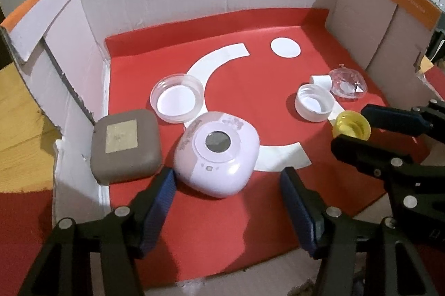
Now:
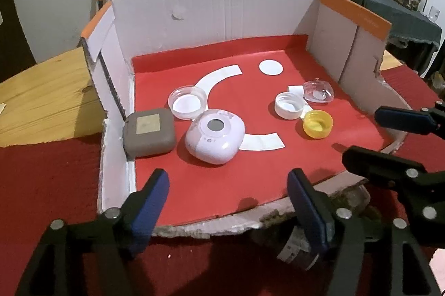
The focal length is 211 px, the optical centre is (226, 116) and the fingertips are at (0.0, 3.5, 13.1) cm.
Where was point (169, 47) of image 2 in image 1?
[154, 22]
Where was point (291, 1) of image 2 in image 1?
out of view
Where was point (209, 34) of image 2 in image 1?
[206, 5]
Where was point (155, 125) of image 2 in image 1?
[132, 138]
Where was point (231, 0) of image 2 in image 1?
out of view
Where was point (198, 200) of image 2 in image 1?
[197, 249]
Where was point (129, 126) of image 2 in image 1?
[97, 139]
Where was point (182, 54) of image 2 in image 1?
[171, 31]
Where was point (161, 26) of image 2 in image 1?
out of view
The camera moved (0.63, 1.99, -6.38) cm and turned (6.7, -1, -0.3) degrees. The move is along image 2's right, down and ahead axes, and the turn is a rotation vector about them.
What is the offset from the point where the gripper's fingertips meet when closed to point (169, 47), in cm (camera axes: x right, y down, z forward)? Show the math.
In image 1: (154, 22)
Lens distortion: too large to triangulate
Depth by eye ≈ 26.1 cm
Right of the camera ≈ -7.6 cm
Down from the camera ≈ -9.1 cm
From the fingertips = (right, down, depth) - fingertips = (-7.6, -9.1, 26.1) - (0.0, 3.5, 13.1) = (-7.6, -12.6, 13.0) cm
Would the fingertips close on that exact spot? no
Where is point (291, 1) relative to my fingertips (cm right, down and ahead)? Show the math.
In image 1: out of view, so can't triangulate
Depth by eye ≈ 25.9 cm
Right of the camera ≈ 9.2 cm
Down from the camera ≈ -16.5 cm
From the fingertips = (right, down, depth) - fingertips = (9.2, -16.5, 25.9) - (0.0, 3.5, 13.1) = (9.2, -20.0, 12.8) cm
Would the fingertips close on that exact spot? no
